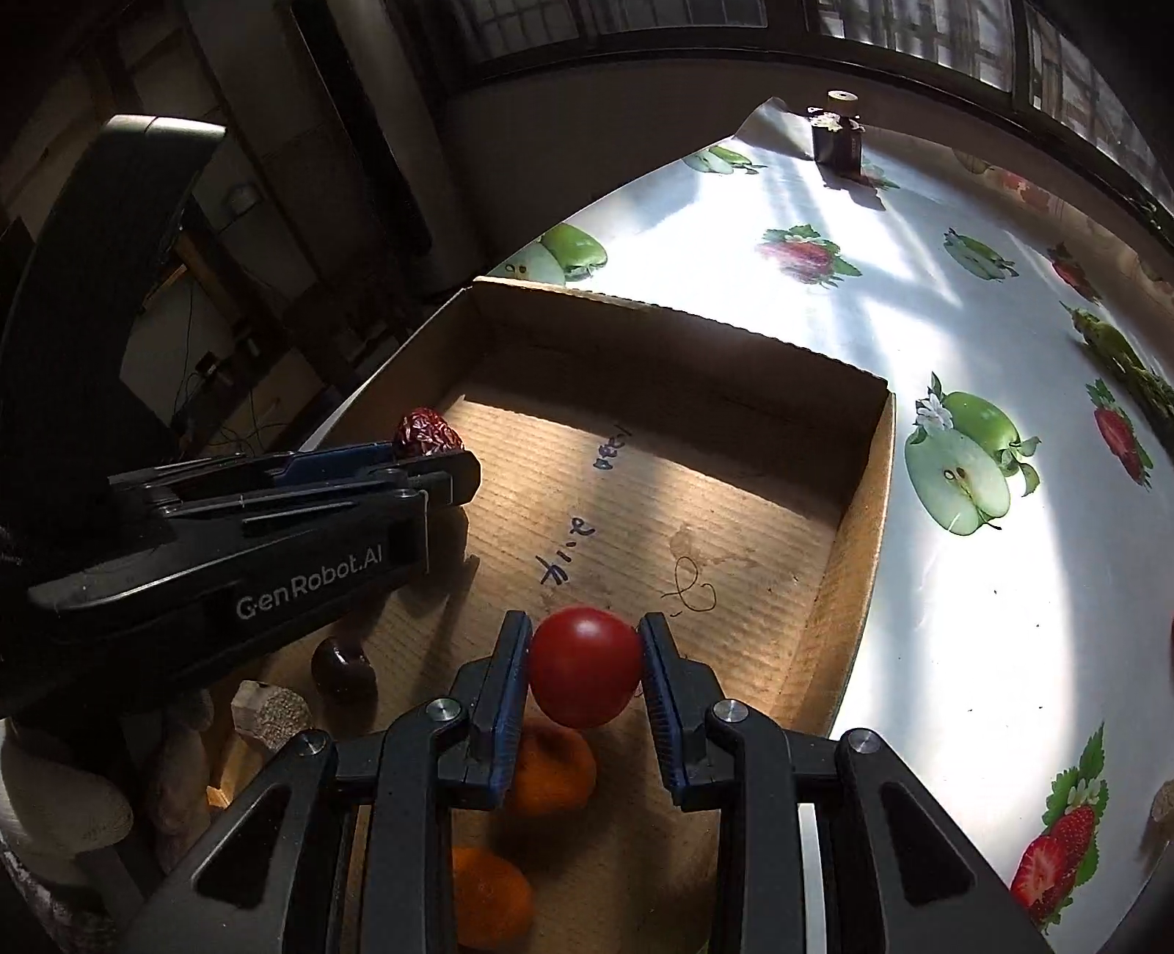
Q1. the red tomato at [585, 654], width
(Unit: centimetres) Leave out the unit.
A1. 2.7

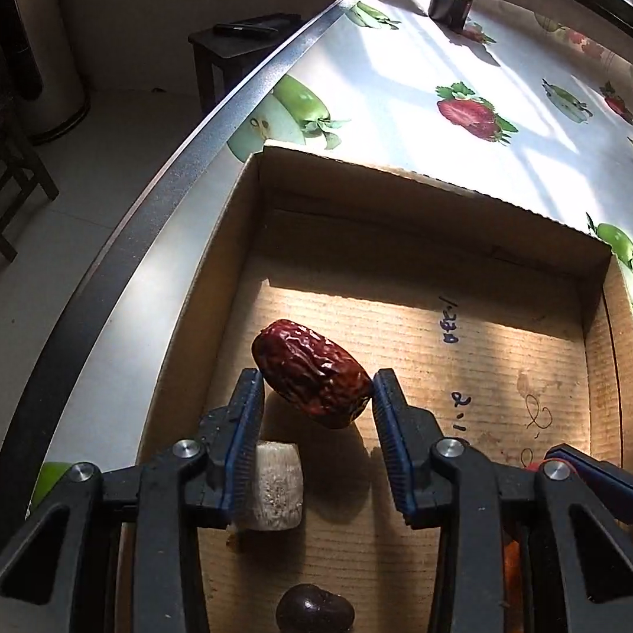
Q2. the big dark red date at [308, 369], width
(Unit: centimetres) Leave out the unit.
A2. 2.5

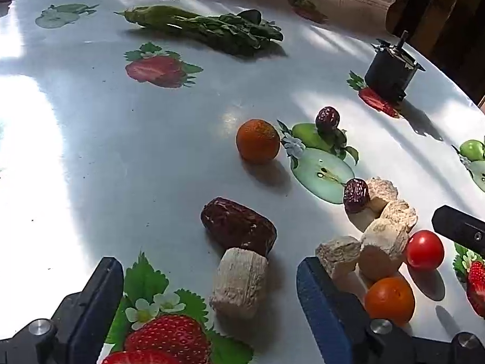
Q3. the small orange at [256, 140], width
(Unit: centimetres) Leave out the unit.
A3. 3.1

